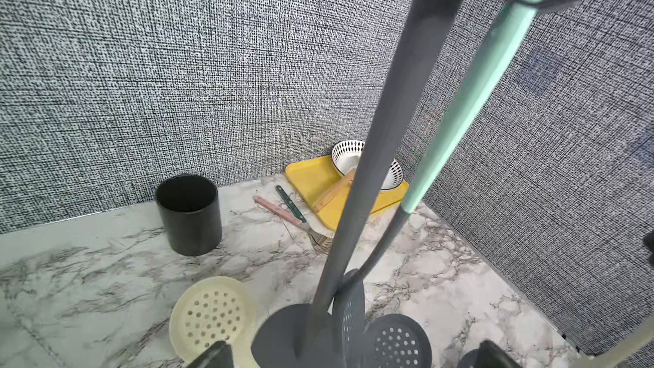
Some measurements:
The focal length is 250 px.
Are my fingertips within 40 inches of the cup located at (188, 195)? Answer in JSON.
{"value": true}
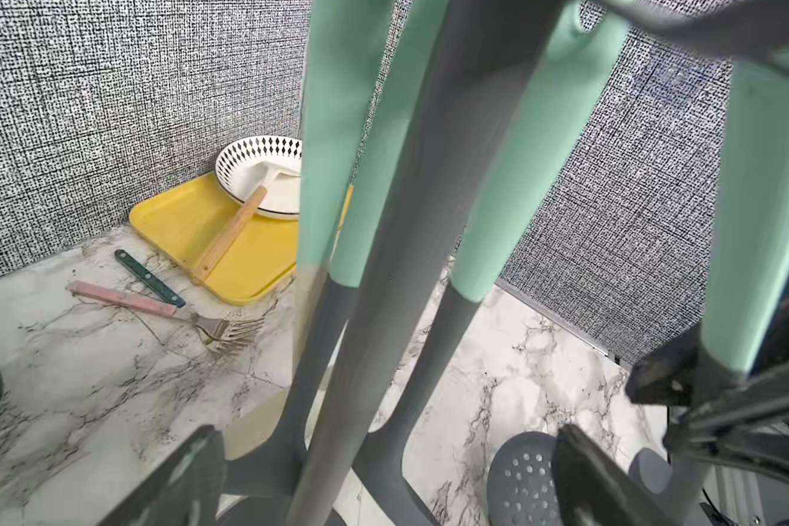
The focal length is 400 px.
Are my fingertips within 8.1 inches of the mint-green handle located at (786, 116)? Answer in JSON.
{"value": true}
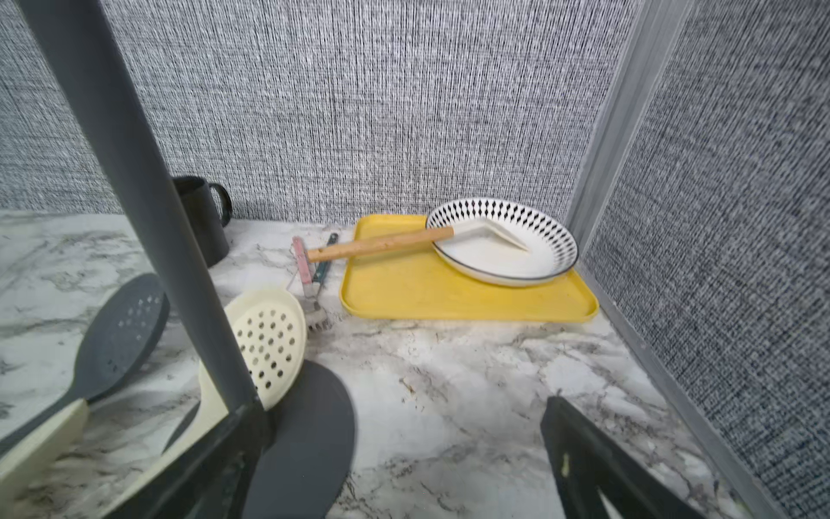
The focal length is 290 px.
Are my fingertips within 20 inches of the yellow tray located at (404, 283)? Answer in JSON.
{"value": true}
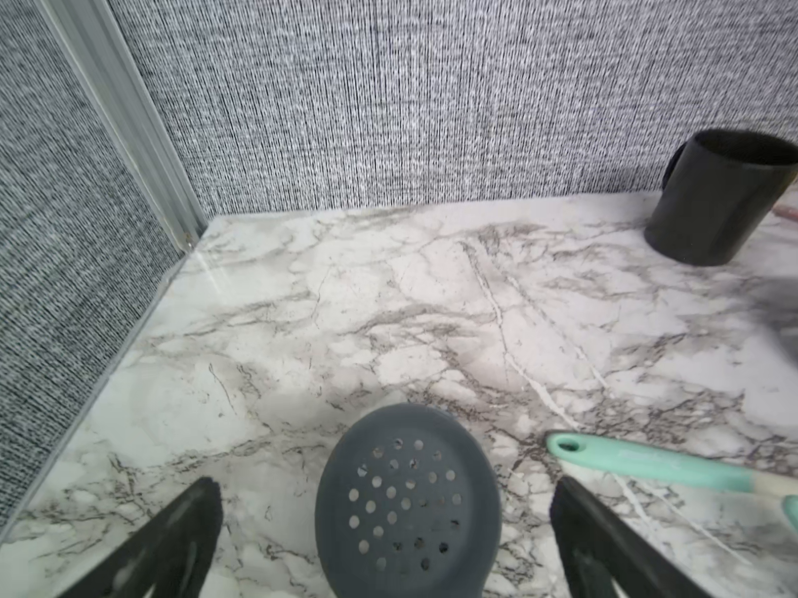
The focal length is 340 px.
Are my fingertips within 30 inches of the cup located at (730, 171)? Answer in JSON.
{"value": true}
